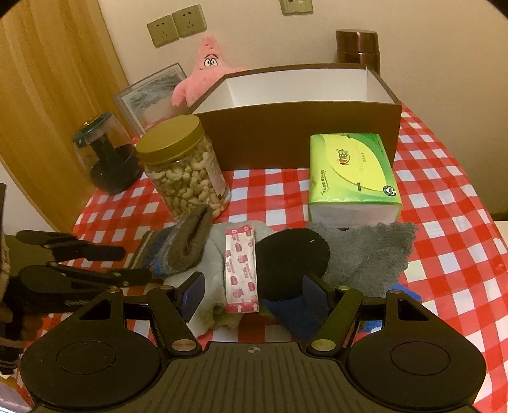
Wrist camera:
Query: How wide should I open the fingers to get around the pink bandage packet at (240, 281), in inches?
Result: 1.2 in wide.
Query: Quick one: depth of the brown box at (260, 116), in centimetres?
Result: Around 32.2 cm.
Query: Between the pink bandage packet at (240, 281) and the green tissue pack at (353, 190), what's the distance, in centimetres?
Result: The distance is about 14.0 cm.
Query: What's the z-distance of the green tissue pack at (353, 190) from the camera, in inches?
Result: Roughly 8.6 in.
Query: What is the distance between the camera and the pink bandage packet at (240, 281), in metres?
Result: That's 0.214 m.
